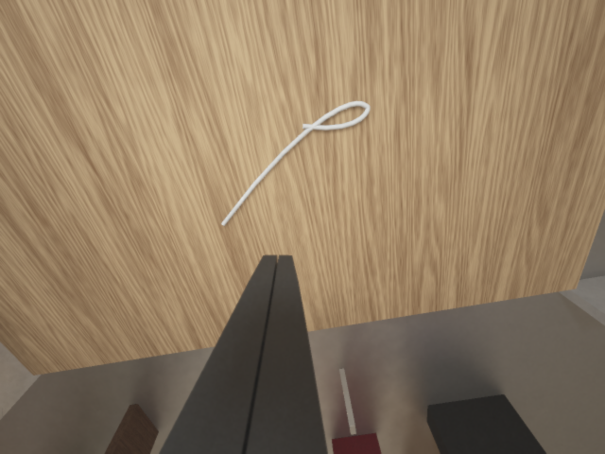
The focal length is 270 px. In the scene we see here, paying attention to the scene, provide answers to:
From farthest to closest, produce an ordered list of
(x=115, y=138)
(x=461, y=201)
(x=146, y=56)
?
(x=461, y=201) → (x=115, y=138) → (x=146, y=56)

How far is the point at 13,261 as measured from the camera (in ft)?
1.399

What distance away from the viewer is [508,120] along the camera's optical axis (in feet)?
1.185

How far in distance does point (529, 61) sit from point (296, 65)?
29.1cm

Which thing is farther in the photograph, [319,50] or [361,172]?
[361,172]

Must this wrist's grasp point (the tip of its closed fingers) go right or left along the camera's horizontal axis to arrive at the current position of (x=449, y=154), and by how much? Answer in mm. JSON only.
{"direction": "right", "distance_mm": 220}

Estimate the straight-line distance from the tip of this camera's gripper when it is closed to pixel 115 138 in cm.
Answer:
35.9

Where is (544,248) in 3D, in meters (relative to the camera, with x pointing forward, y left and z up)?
(0.456, -0.414, -0.036)

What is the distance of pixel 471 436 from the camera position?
5.839ft

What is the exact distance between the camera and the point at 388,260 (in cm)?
45.4

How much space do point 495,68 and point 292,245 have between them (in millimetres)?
359

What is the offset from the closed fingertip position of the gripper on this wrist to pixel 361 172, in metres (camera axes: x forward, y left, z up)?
(0.269, -0.096, 0.094)

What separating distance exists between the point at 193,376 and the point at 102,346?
4.865 ft

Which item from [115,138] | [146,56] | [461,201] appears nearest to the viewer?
[146,56]

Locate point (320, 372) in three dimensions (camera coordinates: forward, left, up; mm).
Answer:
(1780, -123, -972)

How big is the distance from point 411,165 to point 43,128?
1.624ft

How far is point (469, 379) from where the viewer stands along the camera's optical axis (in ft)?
6.164

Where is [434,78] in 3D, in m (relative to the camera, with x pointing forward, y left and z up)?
(0.336, -0.167, 0.187)

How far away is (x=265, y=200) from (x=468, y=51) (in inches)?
12.62

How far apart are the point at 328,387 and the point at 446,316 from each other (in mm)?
934

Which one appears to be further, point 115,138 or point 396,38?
point 115,138

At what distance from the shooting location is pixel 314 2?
0.297m

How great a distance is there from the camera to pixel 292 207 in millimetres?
405

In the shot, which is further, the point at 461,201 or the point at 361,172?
the point at 461,201

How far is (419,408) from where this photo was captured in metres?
2.007

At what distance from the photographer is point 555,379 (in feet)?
6.294
